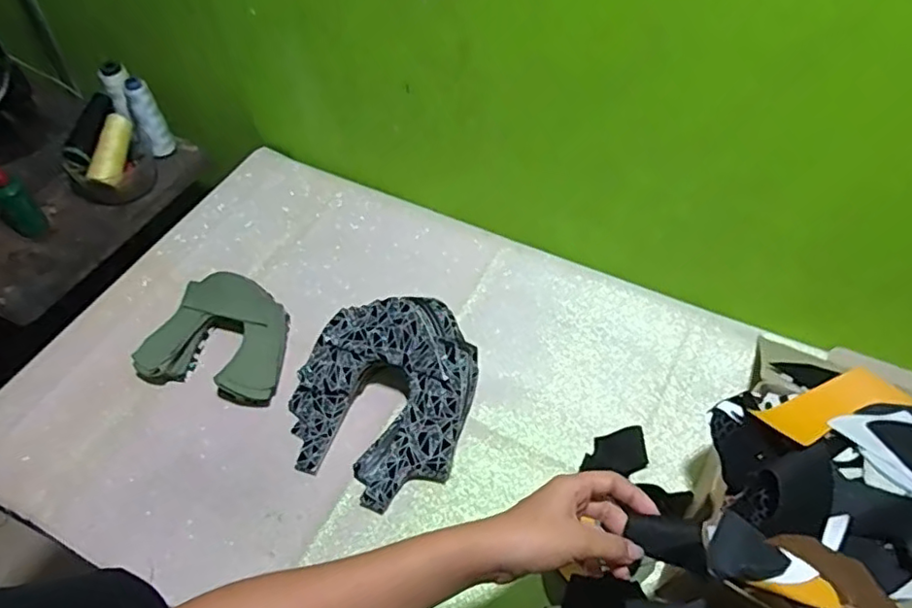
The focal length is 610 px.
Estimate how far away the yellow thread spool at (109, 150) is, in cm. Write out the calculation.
Edges: (124, 116), (101, 185)
Physical size ≈ 10.5 cm
Size in pixels = sqrt((124 - 101)^2 + (185 - 116)^2) = 73 px
Distance from the camera = focal length * physical size / size in pixels = 610 * 10.5 / 73 = 87.7 cm
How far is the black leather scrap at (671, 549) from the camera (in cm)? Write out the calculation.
Edges: (625, 524), (706, 553)
Physical size ≈ 5.8 cm
Size in pixels = sqrt((706 - 625)^2 + (553 - 524)^2) = 86 px
Distance from the camera = focal length * physical size / size in pixels = 610 * 5.8 / 86 = 41.1 cm
